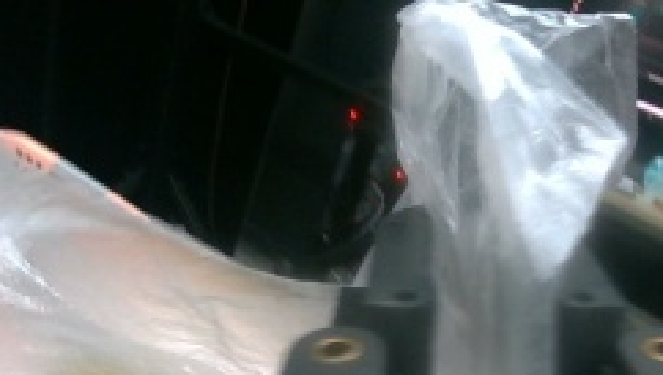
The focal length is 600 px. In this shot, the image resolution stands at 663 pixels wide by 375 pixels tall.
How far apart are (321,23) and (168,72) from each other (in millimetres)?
400

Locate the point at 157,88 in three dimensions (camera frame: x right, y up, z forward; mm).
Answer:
(-429, 244, 1611)

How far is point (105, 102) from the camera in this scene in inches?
62.51

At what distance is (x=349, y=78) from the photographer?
175.5 centimetres

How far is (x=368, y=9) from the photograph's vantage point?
1.66 metres

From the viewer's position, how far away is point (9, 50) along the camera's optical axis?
139.2 centimetres

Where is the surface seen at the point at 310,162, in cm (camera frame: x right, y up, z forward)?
(-5.1, 6.7, 172.9)

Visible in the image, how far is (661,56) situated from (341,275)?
113.7 cm

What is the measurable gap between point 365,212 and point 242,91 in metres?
0.67

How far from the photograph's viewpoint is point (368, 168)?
6.672ft

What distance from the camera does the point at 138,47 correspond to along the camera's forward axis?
62.42 inches

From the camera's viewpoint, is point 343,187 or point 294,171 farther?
point 343,187

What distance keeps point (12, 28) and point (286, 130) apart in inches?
24.44

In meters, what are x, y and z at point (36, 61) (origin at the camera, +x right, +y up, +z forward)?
(-0.633, 0.271, 1.438)

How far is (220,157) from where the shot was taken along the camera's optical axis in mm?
1679

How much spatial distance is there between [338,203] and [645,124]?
957mm

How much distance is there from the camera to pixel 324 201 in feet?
6.06

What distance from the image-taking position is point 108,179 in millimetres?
1686

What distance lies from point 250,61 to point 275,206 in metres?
0.42

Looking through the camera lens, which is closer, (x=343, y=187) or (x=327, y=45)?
(x=327, y=45)
